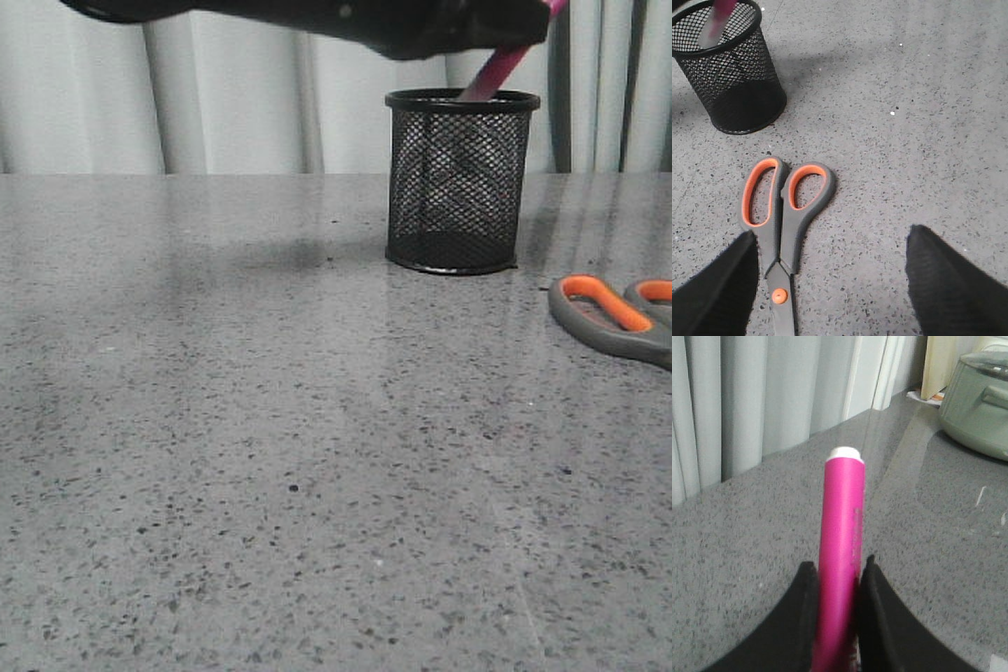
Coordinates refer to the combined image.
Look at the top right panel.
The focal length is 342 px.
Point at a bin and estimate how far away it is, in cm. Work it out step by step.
Location: (728, 70)
Edges: (687, 78), (769, 54)
Size in the image = √((769 − 687)² + (78 − 54)²) = 85 px
Real size ≈ 7.5 cm
Distance = focal length × real size ÷ size in the image = 342 × 7.5 ÷ 85 = 30.2 cm
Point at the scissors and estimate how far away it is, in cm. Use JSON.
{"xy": [781, 211], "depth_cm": 27.1}
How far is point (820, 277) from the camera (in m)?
0.238
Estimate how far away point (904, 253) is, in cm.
23.8
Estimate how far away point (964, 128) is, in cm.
29.9
